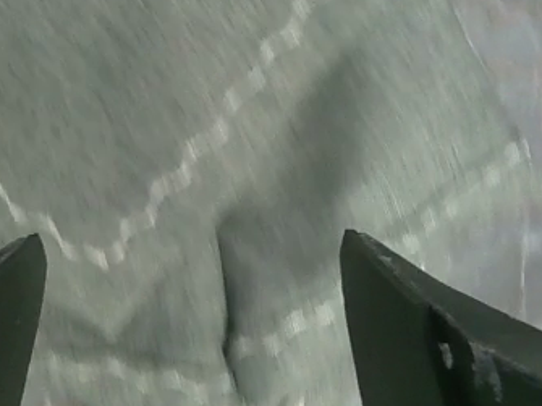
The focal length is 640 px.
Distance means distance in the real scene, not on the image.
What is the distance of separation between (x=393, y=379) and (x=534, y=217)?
0.736ft

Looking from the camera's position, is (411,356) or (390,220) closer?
(411,356)

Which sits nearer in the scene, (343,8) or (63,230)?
(63,230)

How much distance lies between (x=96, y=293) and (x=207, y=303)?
1.80 inches

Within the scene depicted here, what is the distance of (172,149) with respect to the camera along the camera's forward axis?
0.795ft

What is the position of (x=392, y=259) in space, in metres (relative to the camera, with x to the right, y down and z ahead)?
(0.024, 0.011, 0.130)

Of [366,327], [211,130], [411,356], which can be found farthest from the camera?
[211,130]

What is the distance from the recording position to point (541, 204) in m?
0.314

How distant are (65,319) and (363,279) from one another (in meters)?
0.145

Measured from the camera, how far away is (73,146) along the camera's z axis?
0.749 ft

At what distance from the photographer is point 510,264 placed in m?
0.314

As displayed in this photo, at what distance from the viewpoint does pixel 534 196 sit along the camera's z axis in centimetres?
31.2

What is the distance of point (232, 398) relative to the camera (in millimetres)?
273

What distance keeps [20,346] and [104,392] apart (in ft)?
0.434

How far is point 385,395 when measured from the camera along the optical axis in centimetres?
12.1

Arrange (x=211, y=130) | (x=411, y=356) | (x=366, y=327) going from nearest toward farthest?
1. (x=411, y=356)
2. (x=366, y=327)
3. (x=211, y=130)

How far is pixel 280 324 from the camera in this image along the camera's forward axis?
27.5 cm

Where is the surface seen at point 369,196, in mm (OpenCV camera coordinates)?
(41, -3, 279)

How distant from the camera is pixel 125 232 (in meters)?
0.242

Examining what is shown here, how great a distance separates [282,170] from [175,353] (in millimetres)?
86

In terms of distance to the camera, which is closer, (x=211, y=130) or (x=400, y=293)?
(x=400, y=293)

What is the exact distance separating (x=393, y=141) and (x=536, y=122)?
0.245ft

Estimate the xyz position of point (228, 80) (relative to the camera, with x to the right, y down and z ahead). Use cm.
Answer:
(-1.7, -4.8, 24.6)
